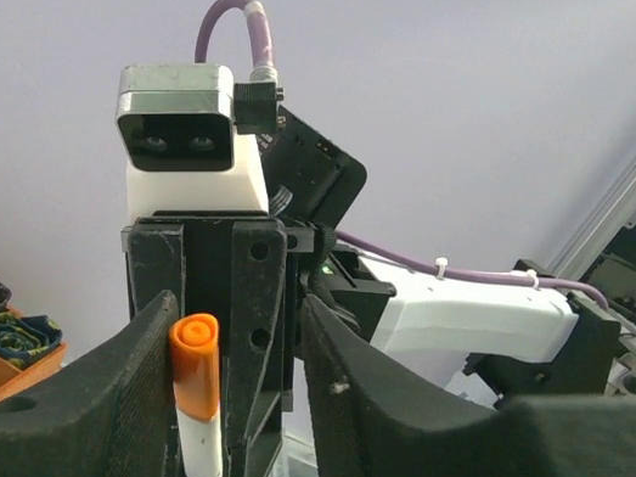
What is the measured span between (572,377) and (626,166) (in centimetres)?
45.2

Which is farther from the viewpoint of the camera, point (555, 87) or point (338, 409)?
point (555, 87)

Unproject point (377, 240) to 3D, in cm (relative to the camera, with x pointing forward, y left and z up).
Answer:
(75.2, -8.0, -0.2)

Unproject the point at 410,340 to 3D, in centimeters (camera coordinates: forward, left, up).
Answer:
(37.3, -6.2, -7.0)

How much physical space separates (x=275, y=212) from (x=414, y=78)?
1.538ft

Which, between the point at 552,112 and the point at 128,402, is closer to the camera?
the point at 128,402

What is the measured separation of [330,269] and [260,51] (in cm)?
15.9

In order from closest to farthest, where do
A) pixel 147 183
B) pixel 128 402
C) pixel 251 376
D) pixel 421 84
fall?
pixel 128 402 < pixel 251 376 < pixel 147 183 < pixel 421 84

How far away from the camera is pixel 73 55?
0.62 meters

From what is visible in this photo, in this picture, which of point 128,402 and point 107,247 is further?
point 107,247

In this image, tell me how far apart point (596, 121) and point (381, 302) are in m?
0.55

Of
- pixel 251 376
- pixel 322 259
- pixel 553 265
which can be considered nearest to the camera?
pixel 251 376

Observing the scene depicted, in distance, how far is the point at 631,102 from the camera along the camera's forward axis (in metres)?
0.74

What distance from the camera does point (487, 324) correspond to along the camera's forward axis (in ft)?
1.31

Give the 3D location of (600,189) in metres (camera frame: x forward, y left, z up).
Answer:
(0.776, -0.386, 0.068)

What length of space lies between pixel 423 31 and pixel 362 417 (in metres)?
0.67

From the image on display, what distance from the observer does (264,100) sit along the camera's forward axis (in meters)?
0.19

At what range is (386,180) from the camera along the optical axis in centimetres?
72.3

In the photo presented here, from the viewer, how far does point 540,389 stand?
1.466 ft

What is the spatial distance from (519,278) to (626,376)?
1.882 ft

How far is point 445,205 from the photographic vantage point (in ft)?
2.46

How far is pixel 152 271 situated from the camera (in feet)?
0.64

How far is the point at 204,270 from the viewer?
209 millimetres
